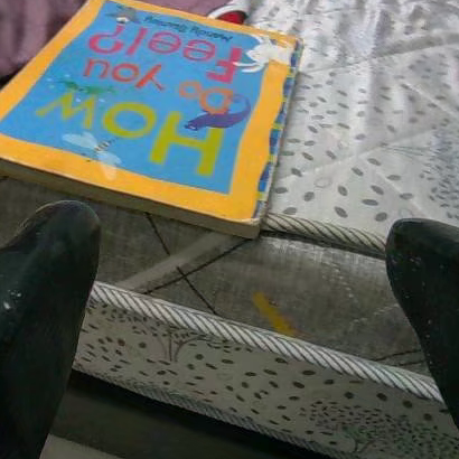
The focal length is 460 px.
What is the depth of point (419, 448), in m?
0.299
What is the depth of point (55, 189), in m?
0.250
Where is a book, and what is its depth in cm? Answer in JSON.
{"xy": [150, 100], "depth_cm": 28.4}
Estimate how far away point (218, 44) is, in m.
0.335
